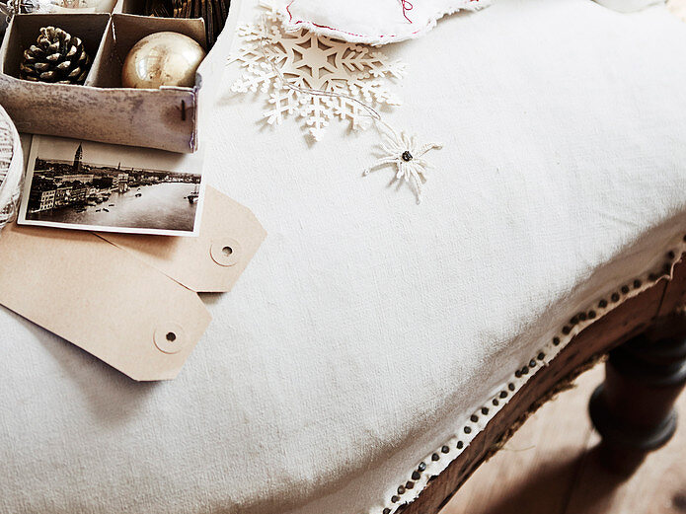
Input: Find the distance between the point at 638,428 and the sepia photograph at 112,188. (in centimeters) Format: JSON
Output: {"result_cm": 41.5}
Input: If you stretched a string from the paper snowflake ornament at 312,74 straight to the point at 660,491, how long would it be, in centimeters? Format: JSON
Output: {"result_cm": 43.3}
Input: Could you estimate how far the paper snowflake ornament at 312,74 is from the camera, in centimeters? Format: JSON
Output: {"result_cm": 61.8}
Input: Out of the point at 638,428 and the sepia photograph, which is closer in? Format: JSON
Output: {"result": "sepia photograph"}
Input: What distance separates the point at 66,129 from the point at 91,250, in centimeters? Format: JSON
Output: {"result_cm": 6.4}
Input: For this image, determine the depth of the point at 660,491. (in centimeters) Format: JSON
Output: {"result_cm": 81.6}
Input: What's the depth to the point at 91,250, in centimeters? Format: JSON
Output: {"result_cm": 55.0}
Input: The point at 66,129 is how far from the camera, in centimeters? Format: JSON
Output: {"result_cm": 57.1}
